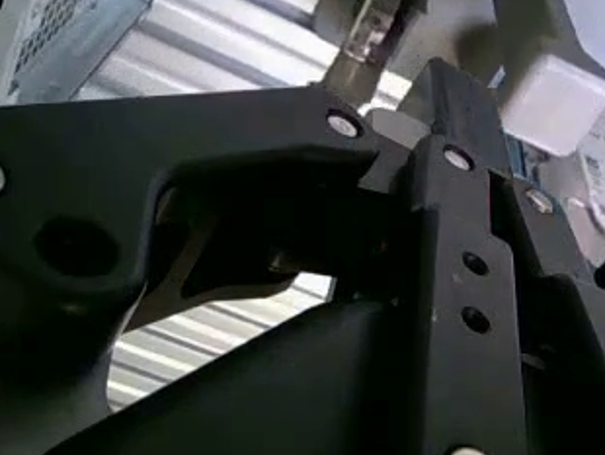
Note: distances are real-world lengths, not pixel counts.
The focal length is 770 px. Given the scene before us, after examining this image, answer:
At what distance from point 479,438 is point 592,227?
221 millimetres

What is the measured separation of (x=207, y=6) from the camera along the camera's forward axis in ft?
1.197

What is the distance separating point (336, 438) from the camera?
72mm

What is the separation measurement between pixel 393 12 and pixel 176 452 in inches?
10.62

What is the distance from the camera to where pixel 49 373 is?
0.245 feet

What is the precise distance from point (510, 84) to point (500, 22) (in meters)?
0.072

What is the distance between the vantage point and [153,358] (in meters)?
0.521

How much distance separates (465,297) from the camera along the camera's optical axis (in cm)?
8.4

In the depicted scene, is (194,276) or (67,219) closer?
(67,219)

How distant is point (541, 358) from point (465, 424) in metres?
0.031

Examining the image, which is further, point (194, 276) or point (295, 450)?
point (194, 276)

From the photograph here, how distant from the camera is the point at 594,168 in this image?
0.980ft

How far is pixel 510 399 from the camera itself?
0.073 meters

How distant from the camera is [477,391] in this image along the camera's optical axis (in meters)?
0.072

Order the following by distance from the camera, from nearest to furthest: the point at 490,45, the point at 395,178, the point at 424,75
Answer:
the point at 395,178 < the point at 424,75 < the point at 490,45

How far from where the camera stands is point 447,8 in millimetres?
341

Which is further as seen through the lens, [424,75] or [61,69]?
[61,69]

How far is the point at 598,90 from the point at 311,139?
0.439 feet

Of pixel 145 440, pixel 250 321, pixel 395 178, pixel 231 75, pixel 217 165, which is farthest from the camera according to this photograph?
pixel 250 321

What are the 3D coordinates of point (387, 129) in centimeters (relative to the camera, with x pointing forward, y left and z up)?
(13.0, -1.5, 1.7)

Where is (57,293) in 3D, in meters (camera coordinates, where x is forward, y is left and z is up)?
(0.069, 0.020, -0.005)

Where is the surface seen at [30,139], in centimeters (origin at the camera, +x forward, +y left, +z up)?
(8.3, 2.7, 0.9)

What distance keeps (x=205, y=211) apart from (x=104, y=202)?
2.3 cm
